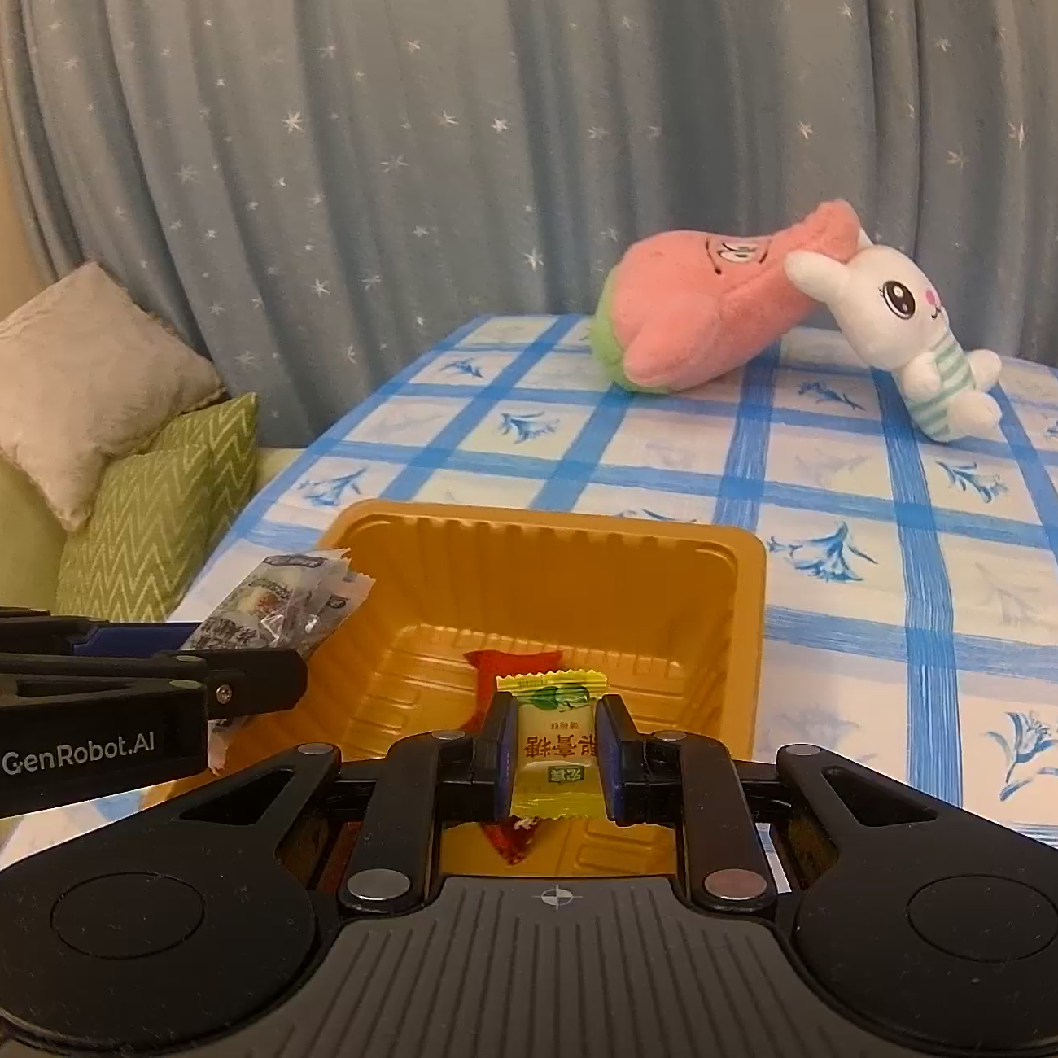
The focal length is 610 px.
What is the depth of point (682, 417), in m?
0.471
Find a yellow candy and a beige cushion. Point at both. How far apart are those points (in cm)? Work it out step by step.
Yellow candy: pixel (554, 745), depth ≈ 13.3 cm
Beige cushion: pixel (70, 391), depth ≈ 73.9 cm
Gap across the image ≈ 86.9 cm
Depth gap = 73.9 - 13.3 = 60.6 cm
Distance = sqrt(gap across the image^2 + depth gap^2) = sqrt(86.9^2 + 60.6^2) = 105.9 cm
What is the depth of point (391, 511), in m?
0.309
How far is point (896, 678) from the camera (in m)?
0.265
